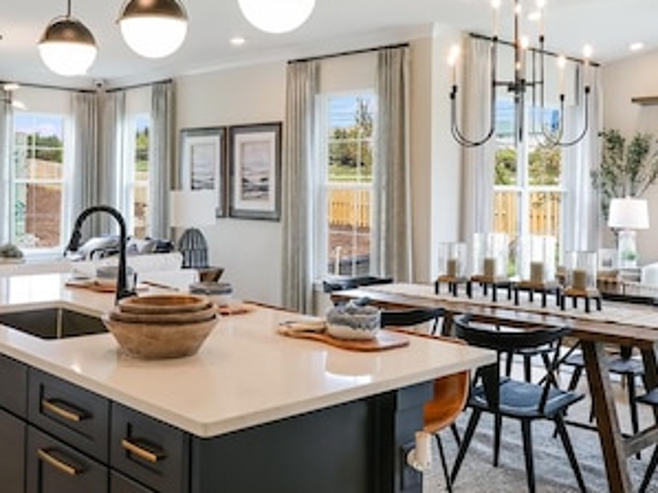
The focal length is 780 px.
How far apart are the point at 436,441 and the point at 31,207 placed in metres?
7.56

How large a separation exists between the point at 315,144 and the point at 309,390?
224 inches

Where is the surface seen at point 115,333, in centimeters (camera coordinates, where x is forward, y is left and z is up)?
(217, 59, -24)

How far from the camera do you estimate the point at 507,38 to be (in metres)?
7.07

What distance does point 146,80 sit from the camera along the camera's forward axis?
953 centimetres

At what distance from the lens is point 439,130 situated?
652 centimetres

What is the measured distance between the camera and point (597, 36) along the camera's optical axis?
25.7ft

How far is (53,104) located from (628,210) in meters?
6.99

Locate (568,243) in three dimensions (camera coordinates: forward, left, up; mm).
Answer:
(8345, -2500, 55)

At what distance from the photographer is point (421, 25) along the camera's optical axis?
21.1 ft

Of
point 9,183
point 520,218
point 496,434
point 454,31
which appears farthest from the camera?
point 9,183

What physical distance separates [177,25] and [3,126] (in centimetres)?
717

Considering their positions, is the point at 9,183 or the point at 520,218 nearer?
the point at 520,218

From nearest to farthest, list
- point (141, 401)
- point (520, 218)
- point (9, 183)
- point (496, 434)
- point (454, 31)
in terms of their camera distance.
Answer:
point (141, 401) → point (496, 434) → point (454, 31) → point (520, 218) → point (9, 183)

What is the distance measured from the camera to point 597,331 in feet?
11.9

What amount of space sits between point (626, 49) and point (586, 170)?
1373 mm

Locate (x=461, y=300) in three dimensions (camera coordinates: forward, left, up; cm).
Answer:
(446, -73, -29)

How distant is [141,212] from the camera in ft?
31.8

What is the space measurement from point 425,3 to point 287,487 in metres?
4.62

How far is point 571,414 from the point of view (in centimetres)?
484

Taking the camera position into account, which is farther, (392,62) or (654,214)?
(654,214)

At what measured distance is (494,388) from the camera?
138 inches
